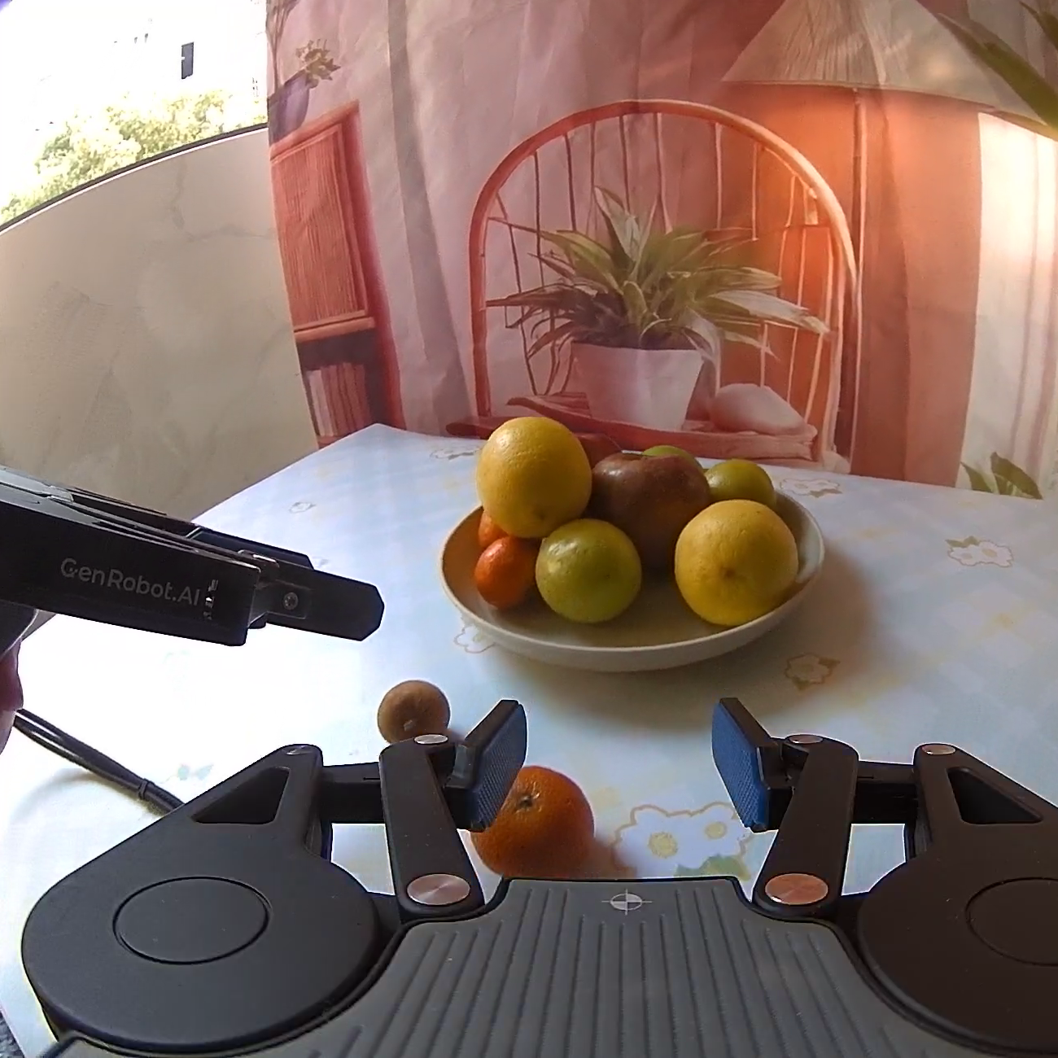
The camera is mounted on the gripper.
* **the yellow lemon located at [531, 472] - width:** 56 millimetres
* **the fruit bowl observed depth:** 290 millimetres
